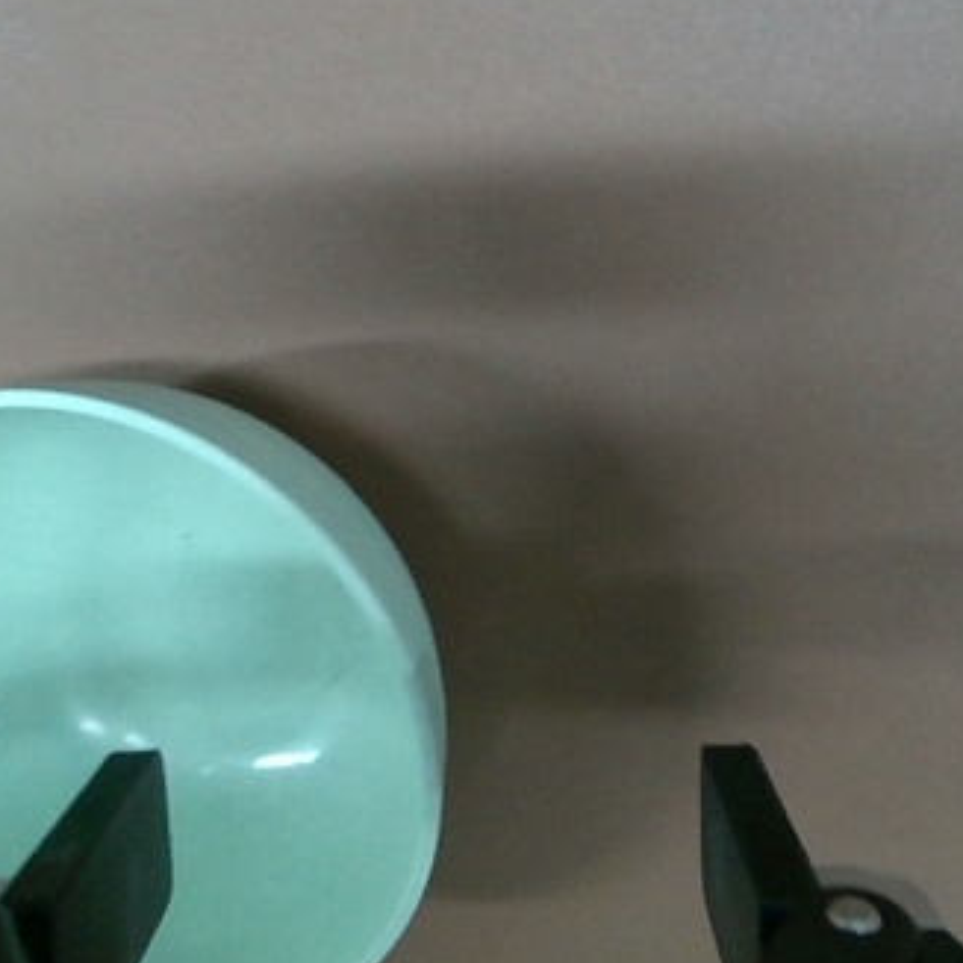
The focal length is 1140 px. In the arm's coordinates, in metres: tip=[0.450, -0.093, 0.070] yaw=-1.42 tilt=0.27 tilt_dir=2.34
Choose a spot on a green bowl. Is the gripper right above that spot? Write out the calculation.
Green bowl: pixel (36, 581)
Going straight down, the gripper lands at: (538, 550)
Error right in the picture: about -0.109 m
Error up in the picture: about -0.010 m
Picture right, in the arm's axes = (cos(yaw), sin(yaw)) = (cos(-1.42), sin(-1.42)) = (0.150, -0.989)
Picture up, in the arm's axes = (-sin(yaw), cos(yaw)) = (0.989, 0.150)
Move = error right * picture right + error up * picture up = -0.109 * (0.150, -0.989) + (-0.010) * (0.989, 0.150) = (-0.026, 0.106) m
Goal = tip + move = (0.450, -0.093) + (-0.026, 0.106) = (0.424, 0.013) m
Length of the move = sqrt((-0.026)^2 + 0.106^2) = 0.109 m
Lined up (within 0.02 m)? 0.109 >= 0.02, so no
